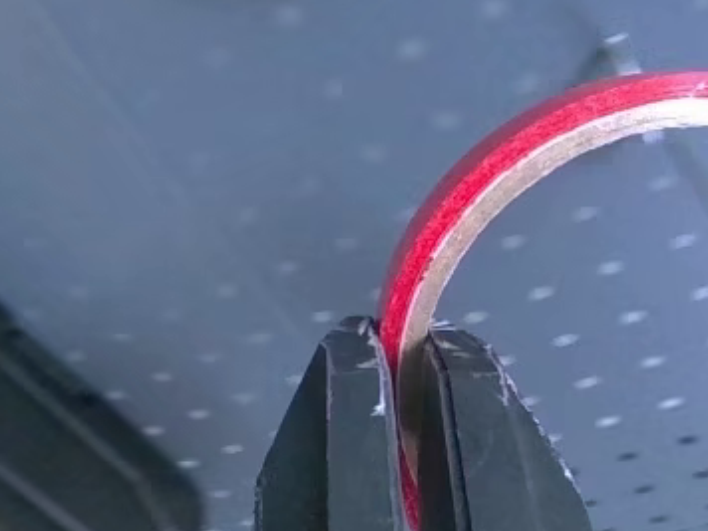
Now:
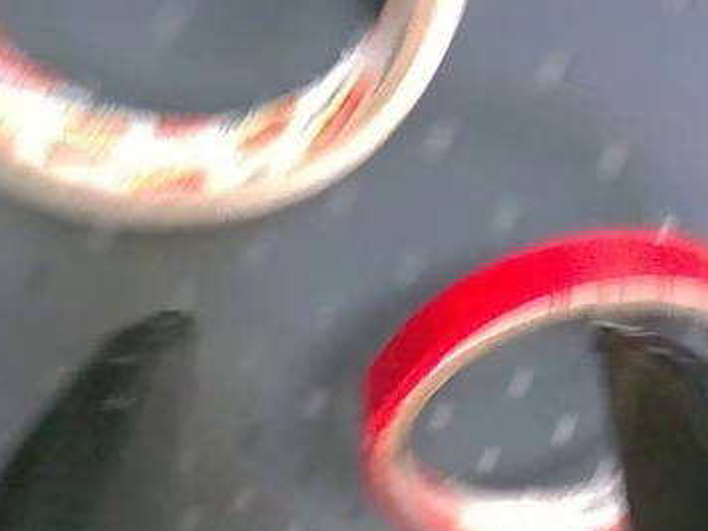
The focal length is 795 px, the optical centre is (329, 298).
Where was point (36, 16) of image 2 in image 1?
out of view
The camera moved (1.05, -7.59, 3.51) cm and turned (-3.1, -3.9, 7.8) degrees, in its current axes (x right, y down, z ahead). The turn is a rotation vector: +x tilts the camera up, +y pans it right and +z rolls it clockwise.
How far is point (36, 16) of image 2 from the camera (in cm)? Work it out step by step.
Match in image 1: out of view, so can't triangulate
Depth by eye ≈ 14.2 cm
